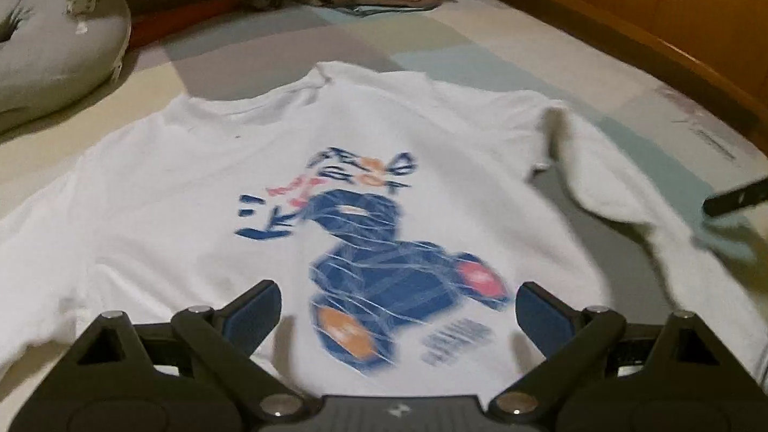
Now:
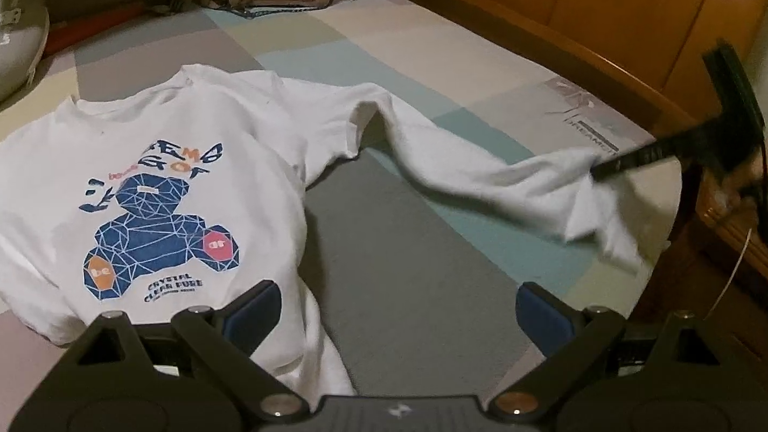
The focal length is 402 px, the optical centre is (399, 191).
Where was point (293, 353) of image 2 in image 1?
hidden
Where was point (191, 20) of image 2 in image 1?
[297, 16]
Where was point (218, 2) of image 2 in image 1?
[320, 0]
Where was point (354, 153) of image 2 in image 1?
[545, 165]
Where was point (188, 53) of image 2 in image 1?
[310, 50]
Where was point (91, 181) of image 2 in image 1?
[244, 198]
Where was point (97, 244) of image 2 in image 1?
[318, 290]
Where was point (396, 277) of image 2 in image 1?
[621, 294]
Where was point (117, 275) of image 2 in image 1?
[370, 332]
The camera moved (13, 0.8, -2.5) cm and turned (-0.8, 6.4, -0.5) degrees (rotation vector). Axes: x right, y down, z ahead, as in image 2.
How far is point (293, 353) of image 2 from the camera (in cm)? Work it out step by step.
Same point in image 1: hidden, so can't triangulate
Estimated depth ≈ 18.3 cm
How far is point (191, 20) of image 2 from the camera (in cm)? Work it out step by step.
Same point in image 1: (297, 16)
Lens distortion: too large to triangulate
Estimated depth ≈ 55.9 cm
